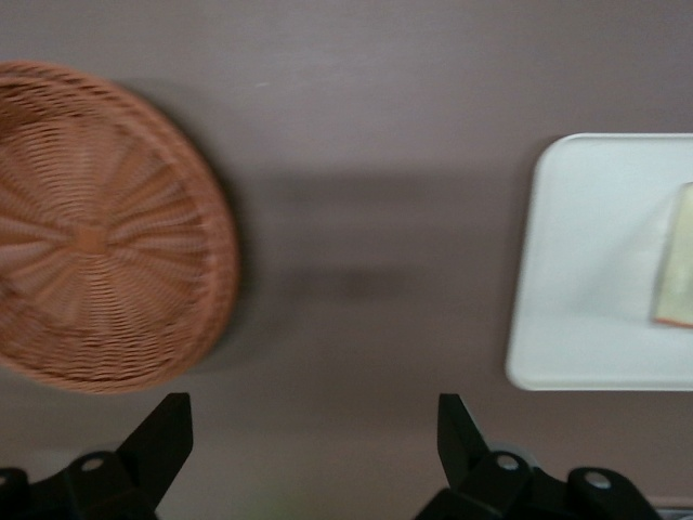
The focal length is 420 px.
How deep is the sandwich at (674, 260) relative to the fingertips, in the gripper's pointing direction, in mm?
244 mm

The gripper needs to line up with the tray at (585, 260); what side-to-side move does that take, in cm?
24.5 cm to the right

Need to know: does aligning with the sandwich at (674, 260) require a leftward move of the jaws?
no

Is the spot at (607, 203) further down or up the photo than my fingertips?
up

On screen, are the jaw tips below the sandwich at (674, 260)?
yes

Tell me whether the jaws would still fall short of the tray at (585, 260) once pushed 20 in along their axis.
no

